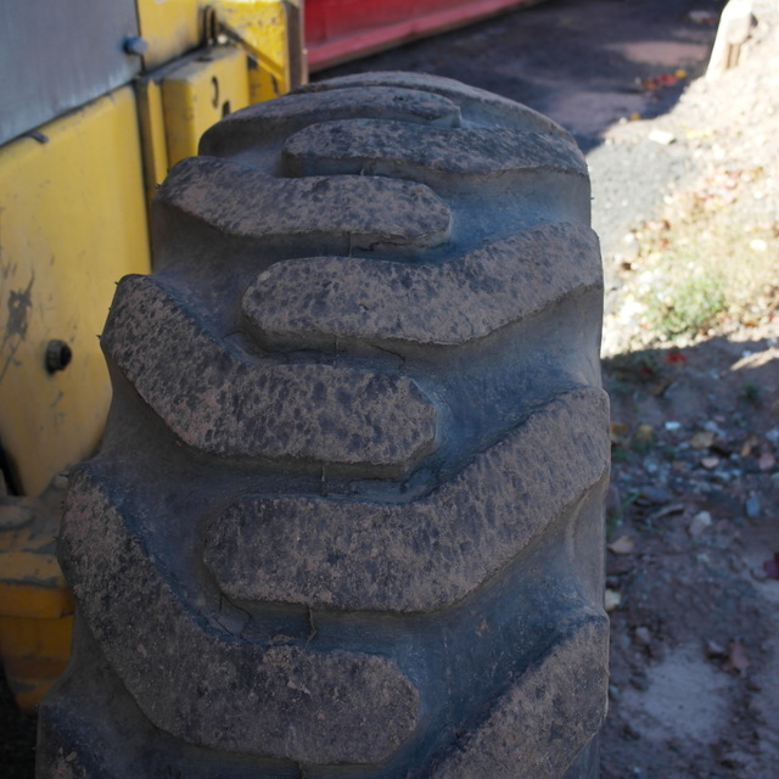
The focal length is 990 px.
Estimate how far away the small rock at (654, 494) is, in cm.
238.7
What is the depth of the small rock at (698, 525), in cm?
225.6
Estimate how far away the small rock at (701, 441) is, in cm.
255.9
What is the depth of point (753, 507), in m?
2.29
